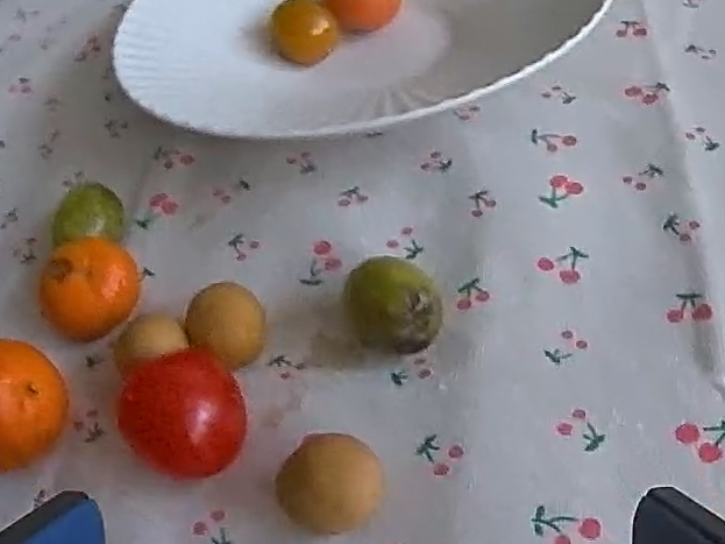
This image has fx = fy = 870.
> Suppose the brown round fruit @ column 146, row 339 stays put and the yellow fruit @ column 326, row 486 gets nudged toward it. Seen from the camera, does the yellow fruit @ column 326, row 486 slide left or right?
left
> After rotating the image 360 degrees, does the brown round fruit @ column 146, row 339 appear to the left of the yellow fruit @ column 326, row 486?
yes
